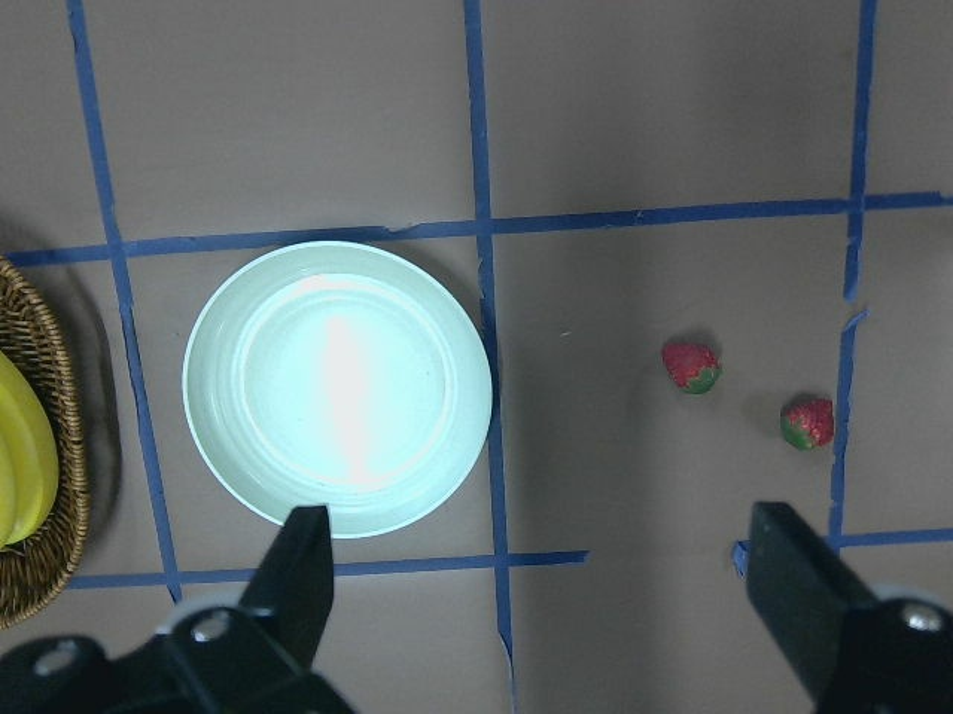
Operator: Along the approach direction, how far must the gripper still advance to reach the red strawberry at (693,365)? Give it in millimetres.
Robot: approximately 286 millimetres
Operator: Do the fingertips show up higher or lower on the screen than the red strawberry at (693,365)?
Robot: lower
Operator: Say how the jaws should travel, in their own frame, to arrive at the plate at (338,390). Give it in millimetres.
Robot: left 118 millimetres / down 48 millimetres / forward 300 millimetres
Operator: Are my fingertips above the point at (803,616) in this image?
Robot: yes
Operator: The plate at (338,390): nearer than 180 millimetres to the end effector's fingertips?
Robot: no
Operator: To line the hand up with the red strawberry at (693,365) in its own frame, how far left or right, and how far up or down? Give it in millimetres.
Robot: right 112 millimetres / down 27 millimetres
